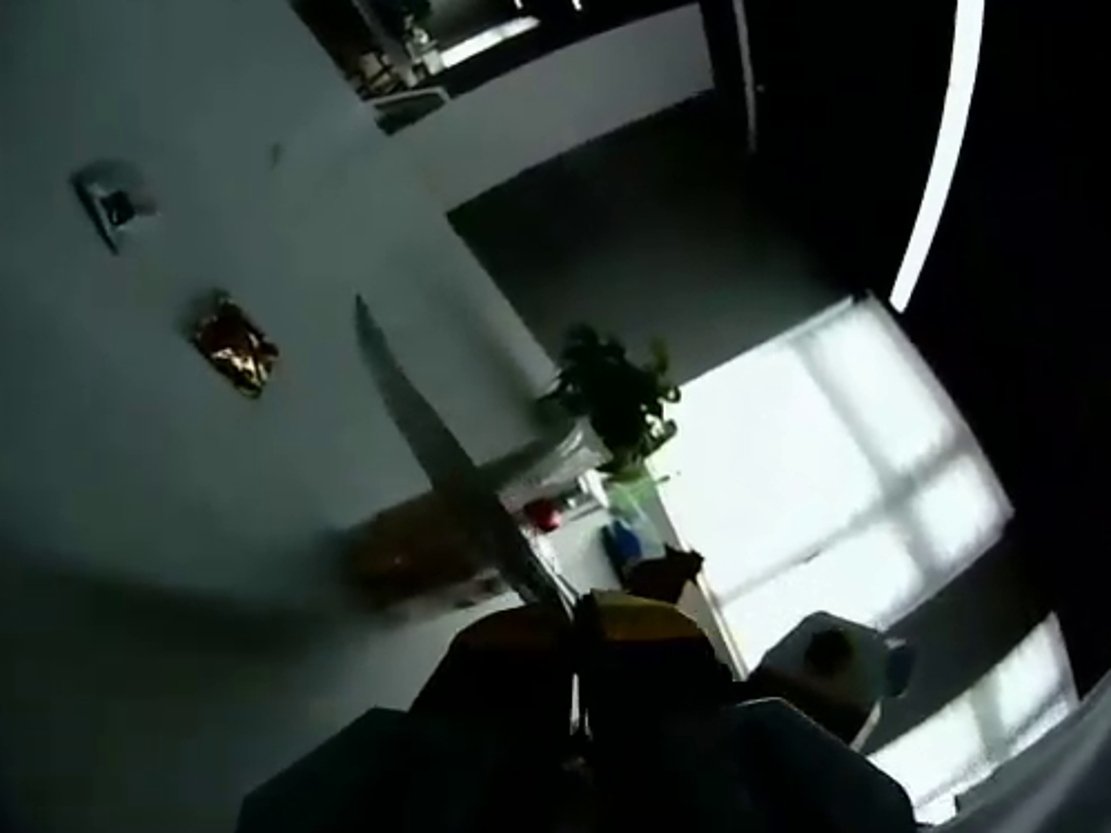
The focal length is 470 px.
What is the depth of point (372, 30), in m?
1.741
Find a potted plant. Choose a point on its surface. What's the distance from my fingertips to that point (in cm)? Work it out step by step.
Where the fingertips would meet: at (555, 560), depth ≈ 12.4 cm
Potted plant: at (622, 395), depth ≈ 110.5 cm
Ahead = object depth - fingertip depth = 110.5 - 12.4 = 98.1 cm
Right of the fingertips ≈ 13.8 cm
Down from the fingertips ≈ -1.1 cm
Distance = sqrt(ahead^2 + right^2 + down^2) = sqrt(98.1^2 + 13.8^2 + (-1.1)^2) = 99.1 cm
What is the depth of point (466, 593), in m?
0.285
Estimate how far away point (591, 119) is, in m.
2.804
